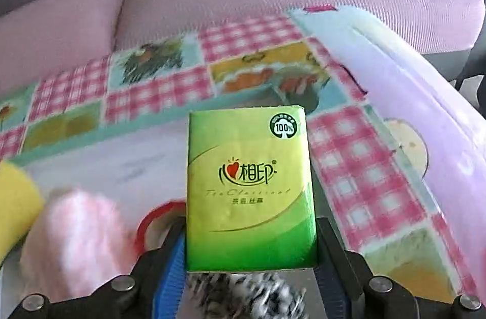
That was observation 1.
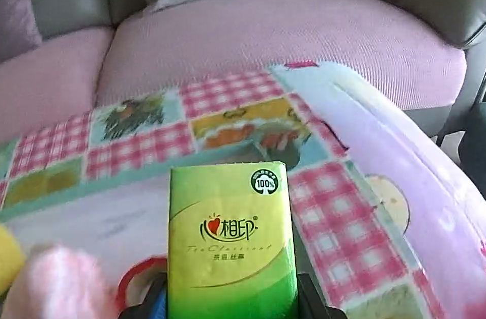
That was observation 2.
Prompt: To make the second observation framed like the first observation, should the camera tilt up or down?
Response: down

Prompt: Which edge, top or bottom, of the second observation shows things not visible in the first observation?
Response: top

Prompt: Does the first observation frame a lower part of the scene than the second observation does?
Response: yes

